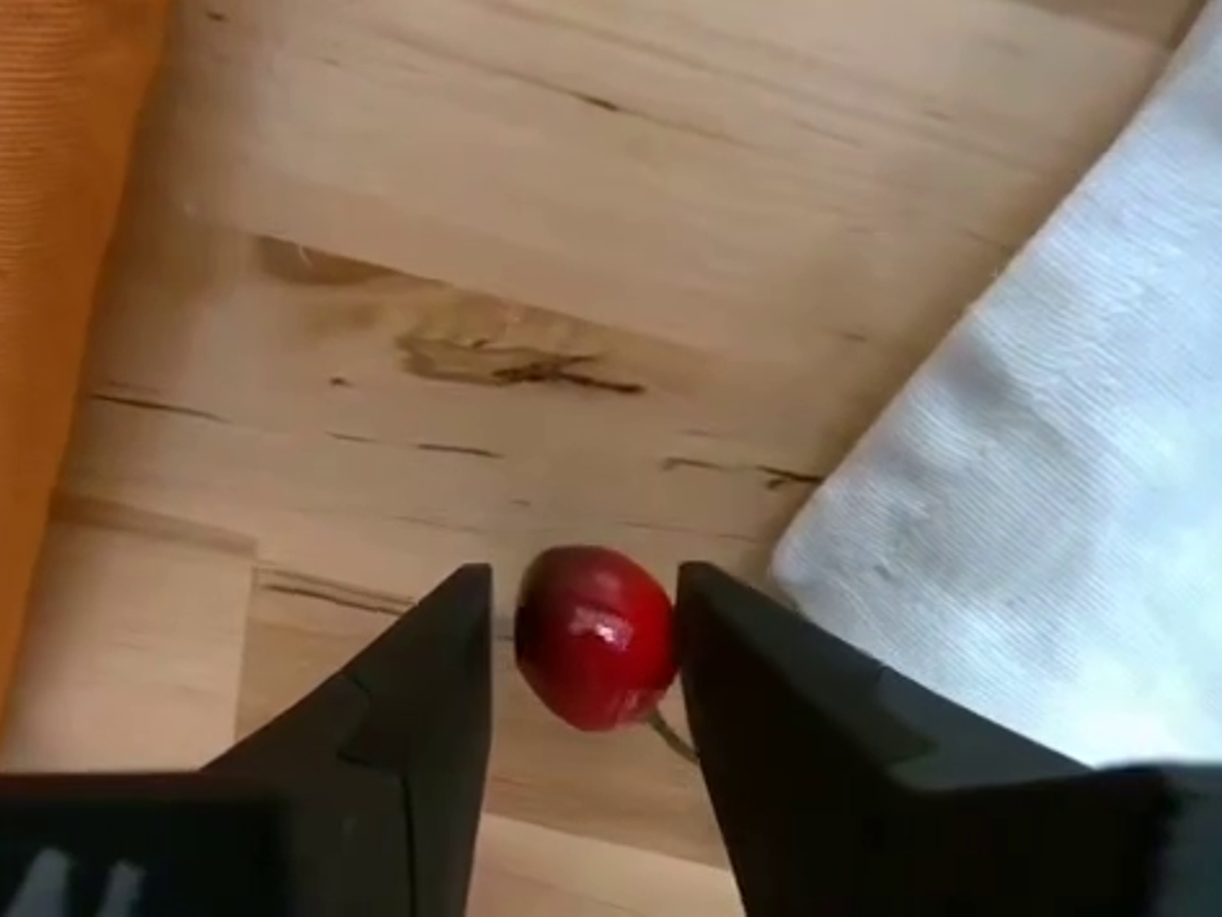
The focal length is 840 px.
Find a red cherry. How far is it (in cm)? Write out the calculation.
Pixel: (595, 608)
Edges: (595, 548), (595, 729)
Apparent span = 729 − 548 = 181 px
Actual span ≈ 2.2 cm
Distance = focal length × actual span ÷ apparent span = 840 × 2.2 ÷ 181 = 10.2 cm
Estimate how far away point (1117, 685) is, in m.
0.103
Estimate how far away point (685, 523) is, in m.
0.115
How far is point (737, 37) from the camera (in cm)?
8.8
